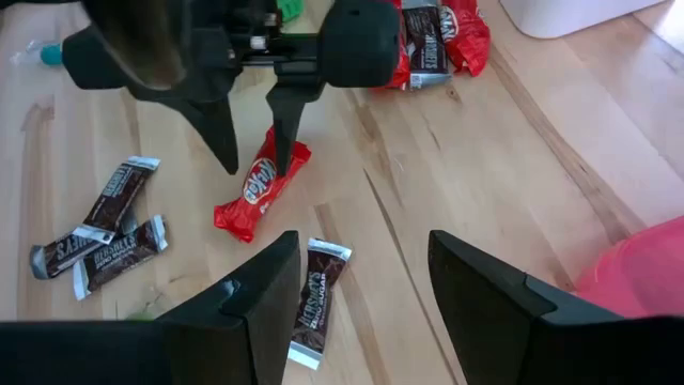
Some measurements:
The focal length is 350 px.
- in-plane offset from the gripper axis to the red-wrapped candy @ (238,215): 80mm to the left; 45mm down.
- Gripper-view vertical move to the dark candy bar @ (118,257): Down.
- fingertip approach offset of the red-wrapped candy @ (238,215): 122mm.
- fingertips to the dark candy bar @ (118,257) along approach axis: 127mm.
